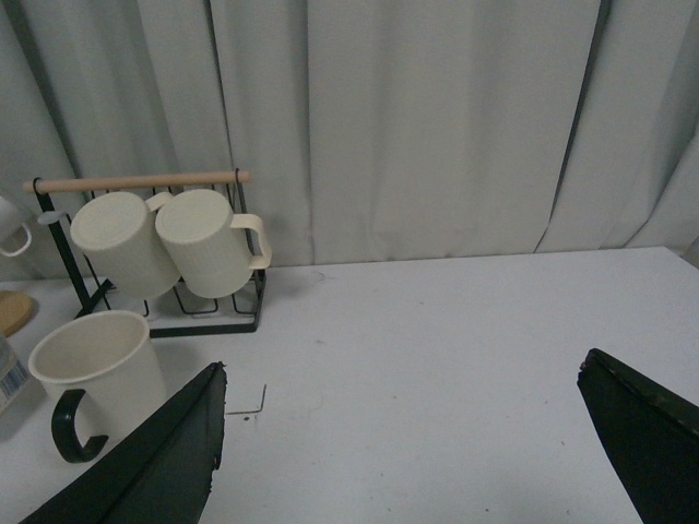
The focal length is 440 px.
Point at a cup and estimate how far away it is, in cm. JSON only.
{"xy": [198, 226], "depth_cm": 42.1}
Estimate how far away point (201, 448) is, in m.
0.085
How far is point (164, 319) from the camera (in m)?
0.540
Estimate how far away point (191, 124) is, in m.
0.496
